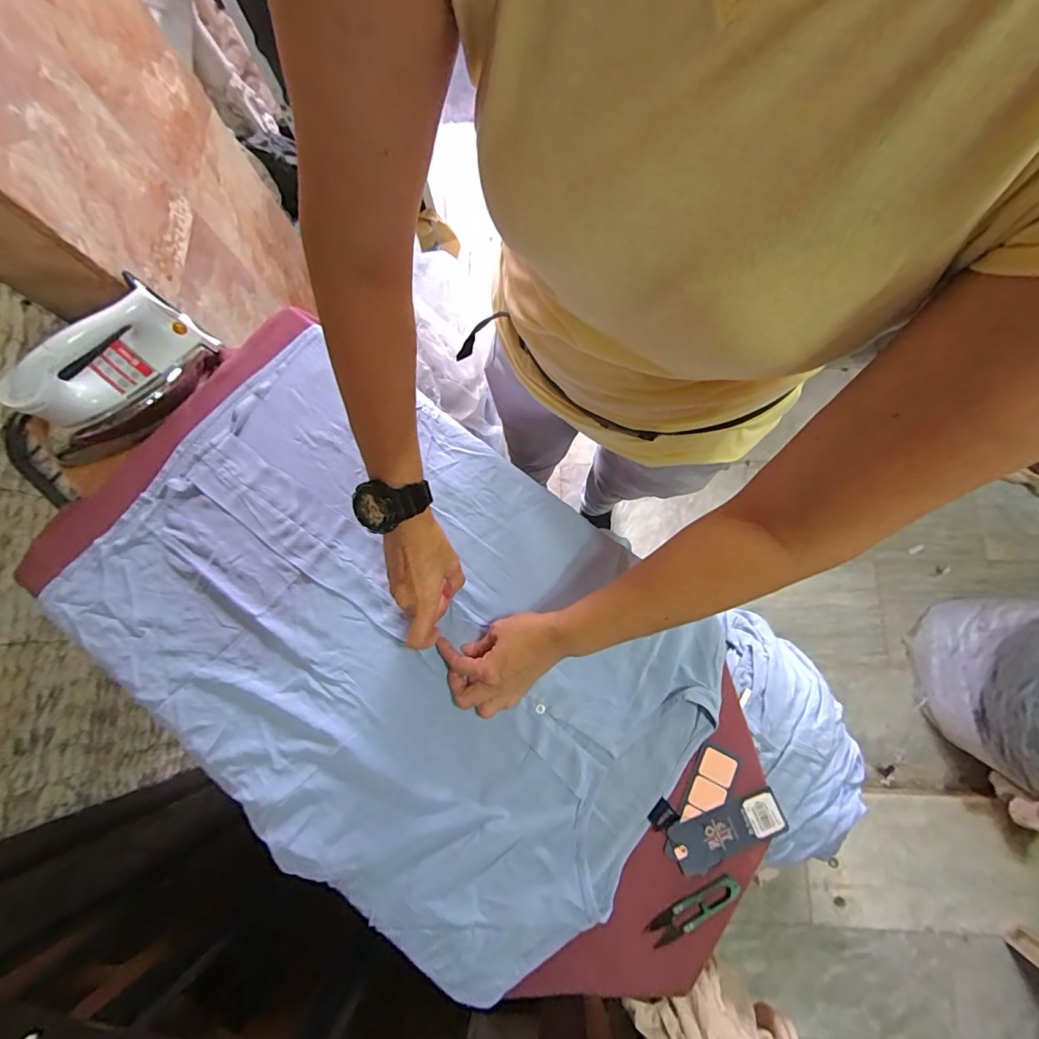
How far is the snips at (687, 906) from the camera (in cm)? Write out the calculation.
Opposite edges: (647, 932), (737, 882)
Actual size ≈ 10.1 cm
Size in pixels = √((737 − 647)² + (932 − 882)²) = 103 px
Focal length ≈ 460 px
Depth = focal length × actual size / size in pixels = 460 × 10.1 / 103 = 45.1 cm
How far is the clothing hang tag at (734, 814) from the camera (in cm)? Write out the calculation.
Opposite edges: (664, 849), (773, 794)
Actual size ≈ 12.5 cm
Size in pixels = √((773 − 664)² + (849 − 794)²) = 122 px
Depth = focal length × actual size / size in pixels = 460 × 12.5 / 122 = 47.1 cm
